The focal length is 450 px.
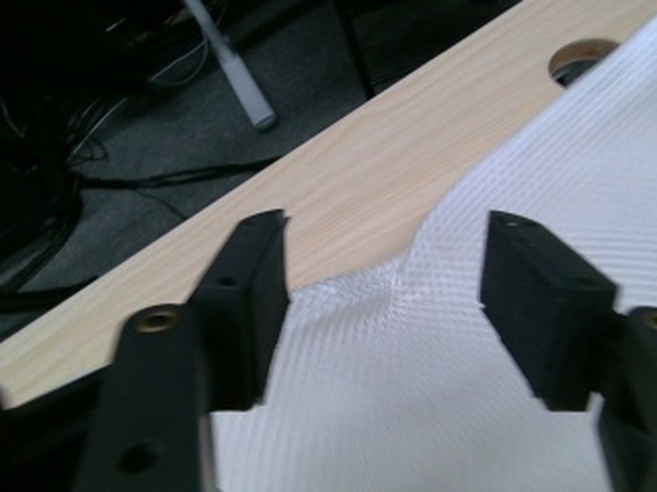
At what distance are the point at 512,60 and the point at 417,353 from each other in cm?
21.5

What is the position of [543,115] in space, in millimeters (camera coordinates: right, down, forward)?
(135, -82, 271)

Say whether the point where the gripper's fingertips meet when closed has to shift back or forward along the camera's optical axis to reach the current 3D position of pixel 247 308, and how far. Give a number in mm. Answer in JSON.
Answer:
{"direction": "back", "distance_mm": 32}

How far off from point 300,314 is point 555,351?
0.647 ft

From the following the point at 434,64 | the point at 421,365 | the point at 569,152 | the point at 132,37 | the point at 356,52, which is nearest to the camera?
the point at 421,365

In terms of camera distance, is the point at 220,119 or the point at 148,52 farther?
the point at 148,52

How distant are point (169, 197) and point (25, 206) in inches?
14.82

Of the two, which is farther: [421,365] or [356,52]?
[356,52]

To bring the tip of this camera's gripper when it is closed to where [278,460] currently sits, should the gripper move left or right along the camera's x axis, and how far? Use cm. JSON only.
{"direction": "left", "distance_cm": 4.2}

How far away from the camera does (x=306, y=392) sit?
24.0cm

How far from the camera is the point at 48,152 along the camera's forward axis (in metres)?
1.382

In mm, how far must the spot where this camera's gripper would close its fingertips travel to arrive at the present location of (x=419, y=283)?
141

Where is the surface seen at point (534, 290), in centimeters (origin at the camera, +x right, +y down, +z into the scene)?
(3.8, 0.8, 8.0)

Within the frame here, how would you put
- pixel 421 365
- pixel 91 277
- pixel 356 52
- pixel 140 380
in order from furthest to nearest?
1. pixel 91 277
2. pixel 356 52
3. pixel 421 365
4. pixel 140 380

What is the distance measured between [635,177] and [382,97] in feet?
0.574

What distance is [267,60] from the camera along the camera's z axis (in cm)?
143.4

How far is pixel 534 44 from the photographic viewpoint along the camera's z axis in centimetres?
30.1

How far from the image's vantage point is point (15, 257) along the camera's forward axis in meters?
1.362

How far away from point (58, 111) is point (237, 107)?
62.5 cm

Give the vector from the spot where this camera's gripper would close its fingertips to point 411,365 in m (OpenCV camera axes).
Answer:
(0.026, 0.060, 0.117)

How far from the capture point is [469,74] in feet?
1.014

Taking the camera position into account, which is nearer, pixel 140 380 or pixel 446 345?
pixel 140 380

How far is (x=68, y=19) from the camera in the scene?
1320 millimetres

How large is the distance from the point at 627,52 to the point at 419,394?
9.63 inches

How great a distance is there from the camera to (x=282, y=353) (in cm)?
25.6

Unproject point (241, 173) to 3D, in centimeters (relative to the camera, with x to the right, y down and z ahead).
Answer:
(-24.0, -20.3, 125.7)

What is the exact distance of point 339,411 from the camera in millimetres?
229
